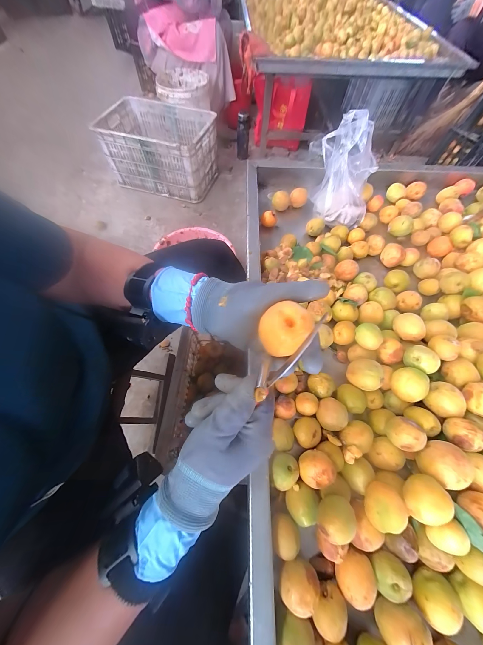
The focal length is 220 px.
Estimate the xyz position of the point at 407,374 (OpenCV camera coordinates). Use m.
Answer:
(0.254, 0.079, 0.336)

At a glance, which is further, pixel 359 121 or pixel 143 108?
pixel 143 108

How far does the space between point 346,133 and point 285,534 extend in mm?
709

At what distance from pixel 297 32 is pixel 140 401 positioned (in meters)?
1.967

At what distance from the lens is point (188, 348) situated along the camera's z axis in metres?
0.604

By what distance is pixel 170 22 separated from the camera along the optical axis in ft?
3.867

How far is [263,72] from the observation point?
110.6 cm

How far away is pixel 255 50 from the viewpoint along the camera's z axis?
3.785 feet

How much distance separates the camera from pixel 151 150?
1.051 meters

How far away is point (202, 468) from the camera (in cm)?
18.0

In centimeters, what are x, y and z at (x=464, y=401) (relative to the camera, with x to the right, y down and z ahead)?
(31.7, 11.3, 31.3)

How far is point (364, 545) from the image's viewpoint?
0.276m

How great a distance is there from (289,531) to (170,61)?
2055mm

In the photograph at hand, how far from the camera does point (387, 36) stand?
107.2cm

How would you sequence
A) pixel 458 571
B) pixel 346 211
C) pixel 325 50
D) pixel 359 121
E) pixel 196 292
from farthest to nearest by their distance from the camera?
pixel 325 50 → pixel 346 211 → pixel 359 121 → pixel 458 571 → pixel 196 292

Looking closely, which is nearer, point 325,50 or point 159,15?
point 325,50

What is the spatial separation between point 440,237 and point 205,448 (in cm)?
66.7

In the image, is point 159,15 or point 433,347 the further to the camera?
point 159,15

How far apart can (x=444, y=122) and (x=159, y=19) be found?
5.486 feet

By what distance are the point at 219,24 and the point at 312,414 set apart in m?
1.915

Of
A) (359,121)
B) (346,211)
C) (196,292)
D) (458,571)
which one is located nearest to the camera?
(196,292)

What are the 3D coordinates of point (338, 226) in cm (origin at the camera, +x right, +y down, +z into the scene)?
(23.9, -23.6, 54.2)

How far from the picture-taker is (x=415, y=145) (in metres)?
1.217
